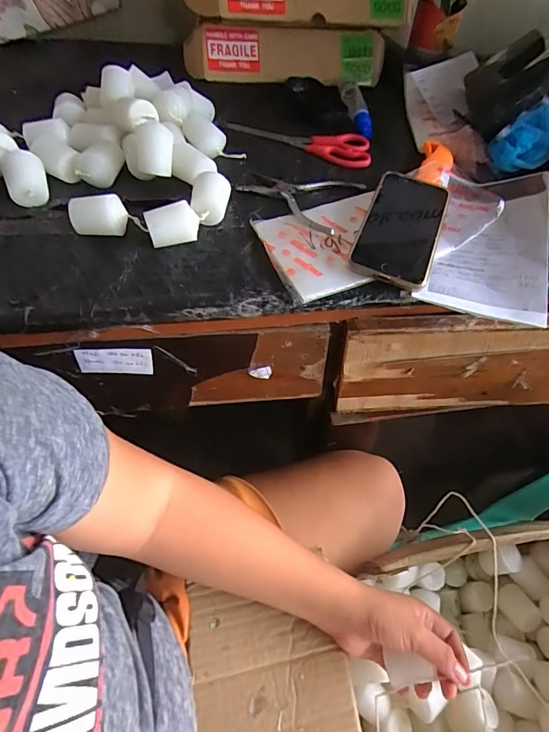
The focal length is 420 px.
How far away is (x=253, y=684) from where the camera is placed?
1.263 feet

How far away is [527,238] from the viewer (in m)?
0.411

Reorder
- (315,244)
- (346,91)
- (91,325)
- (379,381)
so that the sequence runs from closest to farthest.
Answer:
(91,325) → (315,244) → (379,381) → (346,91)

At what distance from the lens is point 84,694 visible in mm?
238

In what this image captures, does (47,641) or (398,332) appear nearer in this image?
(47,641)

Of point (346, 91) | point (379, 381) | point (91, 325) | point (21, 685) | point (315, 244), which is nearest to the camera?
point (21, 685)

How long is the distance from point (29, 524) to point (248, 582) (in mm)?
203

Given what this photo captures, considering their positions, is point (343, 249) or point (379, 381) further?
point (379, 381)

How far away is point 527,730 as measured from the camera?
1.494 feet

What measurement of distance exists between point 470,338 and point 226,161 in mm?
351

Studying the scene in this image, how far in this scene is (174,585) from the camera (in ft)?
1.371

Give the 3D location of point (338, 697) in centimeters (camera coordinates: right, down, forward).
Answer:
(5.8, 29.2, 37.7)

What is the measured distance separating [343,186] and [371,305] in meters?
0.172

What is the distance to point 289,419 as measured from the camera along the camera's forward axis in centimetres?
57.0

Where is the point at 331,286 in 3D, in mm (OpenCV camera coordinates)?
(55, -76, 387)

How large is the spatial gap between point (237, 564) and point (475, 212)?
0.438 m

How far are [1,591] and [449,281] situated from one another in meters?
0.402

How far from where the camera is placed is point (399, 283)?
0.386 meters

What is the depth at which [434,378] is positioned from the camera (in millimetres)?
456

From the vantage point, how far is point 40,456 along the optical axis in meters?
0.239

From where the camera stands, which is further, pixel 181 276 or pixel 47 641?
pixel 181 276

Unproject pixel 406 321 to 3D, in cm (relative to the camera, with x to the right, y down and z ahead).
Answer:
(13.4, -4.6, 41.1)

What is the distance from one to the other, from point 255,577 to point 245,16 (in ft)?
2.225
